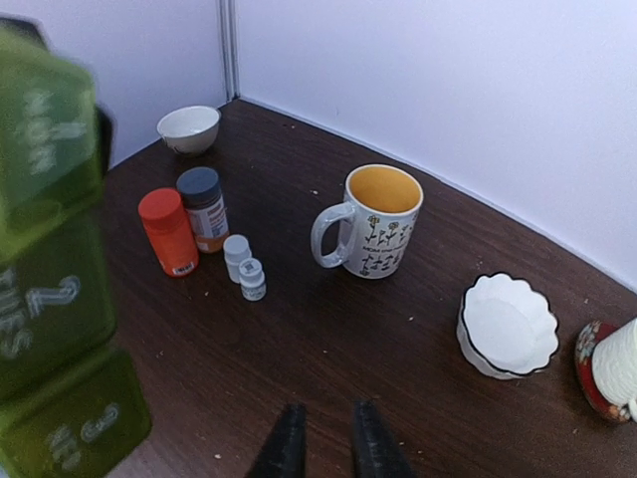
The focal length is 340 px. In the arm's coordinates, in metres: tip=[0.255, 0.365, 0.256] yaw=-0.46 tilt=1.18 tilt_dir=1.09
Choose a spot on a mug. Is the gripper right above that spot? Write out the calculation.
Mug: pixel (376, 214)
Spot straight below the gripper: (316, 473)
Gap right in the picture ~ 0.058 m
Gap up in the picture ~ 0.228 m
Picture right, in the arm's axes = (cos(yaw), sin(yaw)) = (cos(-0.46), sin(-0.46)) = (0.896, -0.444)
Picture up, in the arm's axes = (-sin(yaw), cos(yaw)) = (0.444, 0.896)
Move = gap right * picture right + gap up * picture up = 0.058 * (0.896, -0.444) + 0.228 * (0.444, 0.896) = (0.153, 0.179) m
New position = tip + move = (0.255, 0.365) + (0.153, 0.179) = (0.408, 0.544) m
Distance to move = sqrt(0.153**2 + 0.179**2) = 0.235 m
Lined up (within 0.02 m)? 0.235 >= 0.02, so no
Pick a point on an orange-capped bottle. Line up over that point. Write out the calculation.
Orange-capped bottle: pixel (162, 213)
Spot straight below the gripper: (316, 473)
Gap right in the picture ~ -0.170 m
Gap up in the picture ~ 0.227 m
Picture right, in the arm's axes = (cos(yaw), sin(yaw)) = (cos(-0.46), sin(-0.46)) = (0.896, -0.444)
Picture up, in the arm's axes = (-sin(yaw), cos(yaw)) = (0.444, 0.896)
Move = gap right * picture right + gap up * picture up = -0.170 * (0.896, -0.444) + 0.227 * (0.444, 0.896) = (-0.052, 0.279) m
New position = tip + move = (0.255, 0.365) + (-0.052, 0.279) = (0.203, 0.644) m
Distance to move = sqrt((-0.052)**2 + 0.279**2) = 0.284 m
Already lined up (within 0.02 m)? 0.284 >= 0.02, so no
